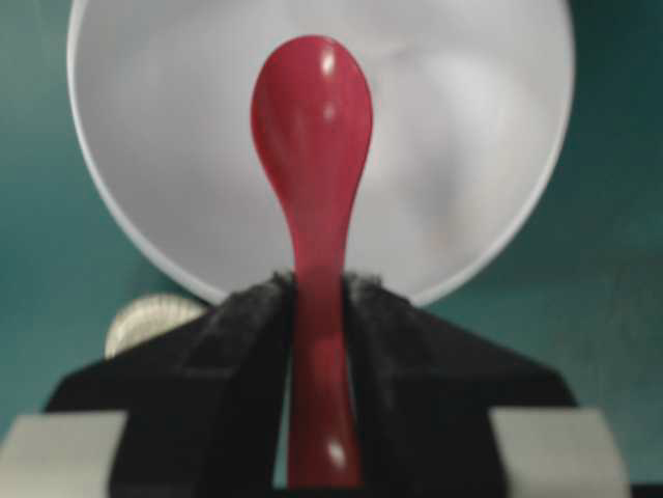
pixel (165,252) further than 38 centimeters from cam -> nope
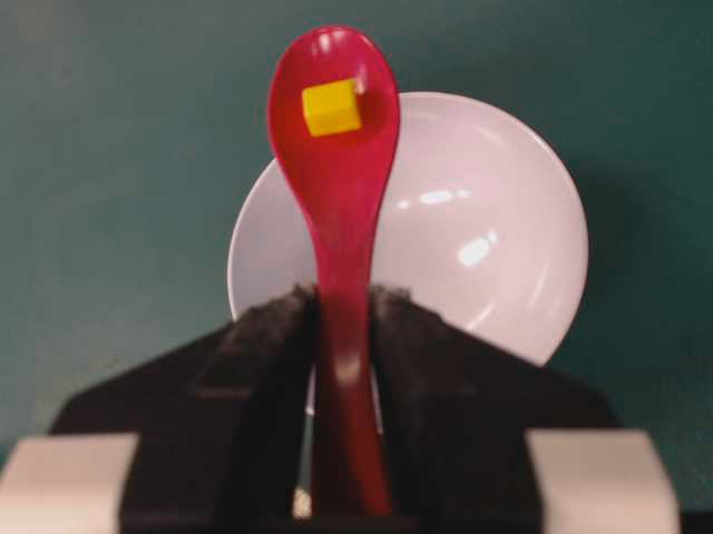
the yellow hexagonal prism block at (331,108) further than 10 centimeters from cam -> yep
